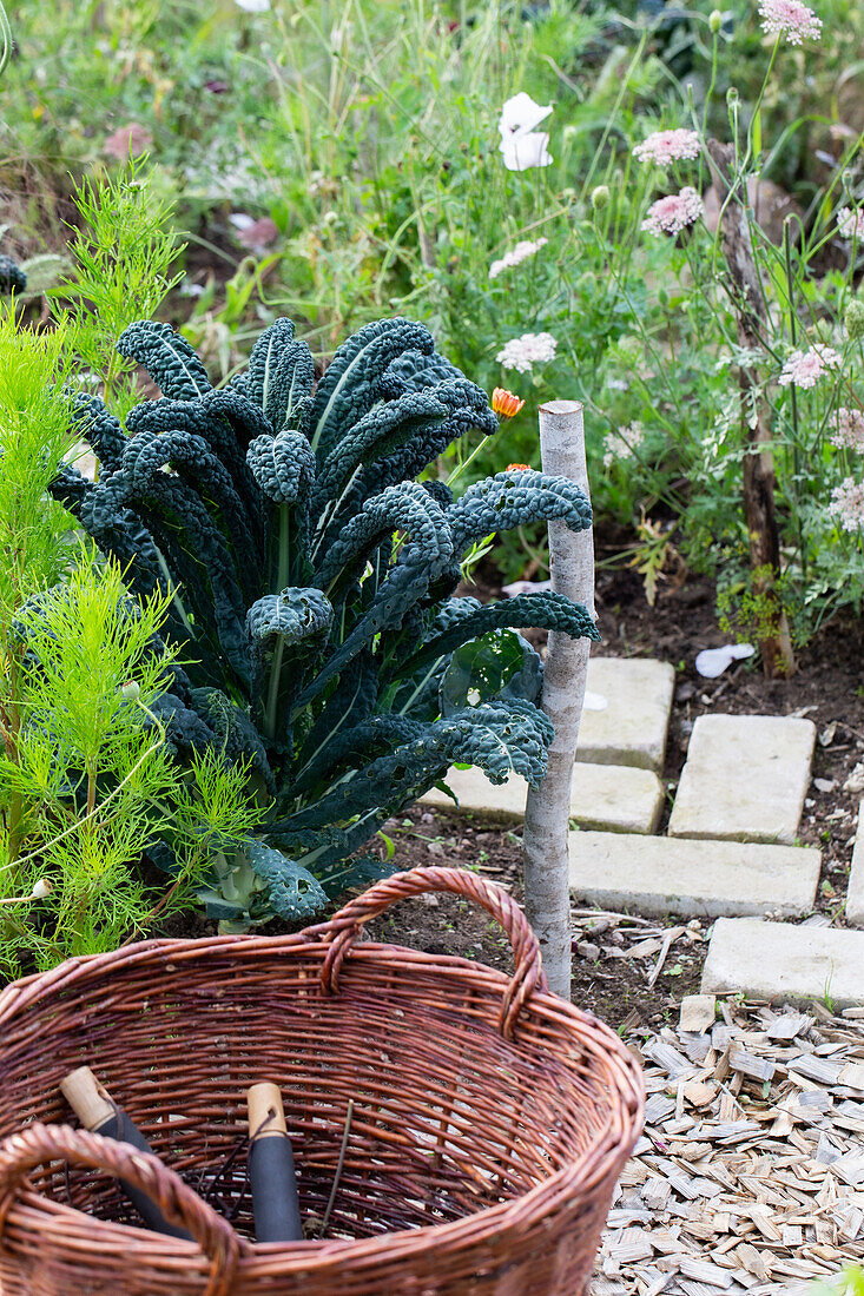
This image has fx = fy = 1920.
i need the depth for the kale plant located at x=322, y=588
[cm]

179.5 centimetres

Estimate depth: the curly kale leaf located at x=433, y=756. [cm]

173.7 centimetres

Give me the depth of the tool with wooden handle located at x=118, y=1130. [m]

1.493 metres

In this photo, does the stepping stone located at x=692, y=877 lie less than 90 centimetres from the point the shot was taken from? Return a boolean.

false

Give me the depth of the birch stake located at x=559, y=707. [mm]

1835 millimetres

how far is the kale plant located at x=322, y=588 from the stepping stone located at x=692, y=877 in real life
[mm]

637 millimetres

